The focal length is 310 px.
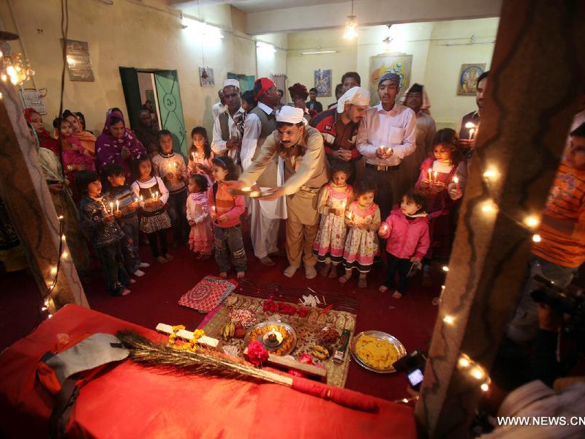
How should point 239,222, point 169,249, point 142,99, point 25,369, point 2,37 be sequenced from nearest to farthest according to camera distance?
point 25,369
point 2,37
point 239,222
point 169,249
point 142,99

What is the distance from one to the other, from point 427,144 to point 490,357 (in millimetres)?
3816

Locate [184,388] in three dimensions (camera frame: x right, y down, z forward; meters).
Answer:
(-0.59, 0.91, 1.63)

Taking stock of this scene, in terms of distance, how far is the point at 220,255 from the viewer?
4.12 meters

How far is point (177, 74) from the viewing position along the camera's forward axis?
22.5ft

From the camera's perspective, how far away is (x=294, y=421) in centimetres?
145

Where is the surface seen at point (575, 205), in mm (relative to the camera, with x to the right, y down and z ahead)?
(1992, -101, 2240)

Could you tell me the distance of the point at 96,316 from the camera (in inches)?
81.8

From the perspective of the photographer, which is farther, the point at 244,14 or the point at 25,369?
the point at 244,14

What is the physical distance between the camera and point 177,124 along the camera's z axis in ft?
23.3

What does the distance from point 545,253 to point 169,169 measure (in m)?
4.45

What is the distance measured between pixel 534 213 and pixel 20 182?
2765mm

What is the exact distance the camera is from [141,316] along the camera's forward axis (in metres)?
3.43

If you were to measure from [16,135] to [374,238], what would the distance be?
345 centimetres

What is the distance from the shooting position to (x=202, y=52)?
762cm

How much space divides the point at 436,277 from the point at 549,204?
1836 millimetres

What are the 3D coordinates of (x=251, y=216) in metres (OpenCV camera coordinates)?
(-0.61, -0.04, 4.50)

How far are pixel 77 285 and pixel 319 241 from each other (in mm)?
2627

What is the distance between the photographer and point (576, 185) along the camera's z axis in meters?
2.21

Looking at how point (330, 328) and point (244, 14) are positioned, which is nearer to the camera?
point (330, 328)

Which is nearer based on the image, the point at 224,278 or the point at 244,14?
the point at 224,278

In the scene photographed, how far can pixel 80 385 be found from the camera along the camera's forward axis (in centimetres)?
159

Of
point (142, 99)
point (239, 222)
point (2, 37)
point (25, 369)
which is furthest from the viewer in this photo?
point (142, 99)
